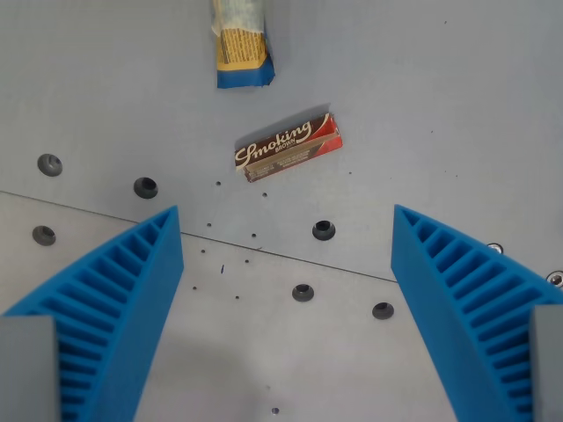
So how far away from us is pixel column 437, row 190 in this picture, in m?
0.402 m
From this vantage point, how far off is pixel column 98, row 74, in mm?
366 mm
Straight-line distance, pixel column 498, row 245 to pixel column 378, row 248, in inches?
3.7 in
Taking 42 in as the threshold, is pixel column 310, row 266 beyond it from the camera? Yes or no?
no
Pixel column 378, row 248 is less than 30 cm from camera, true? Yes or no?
no
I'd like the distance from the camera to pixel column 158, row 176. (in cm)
39.9 cm
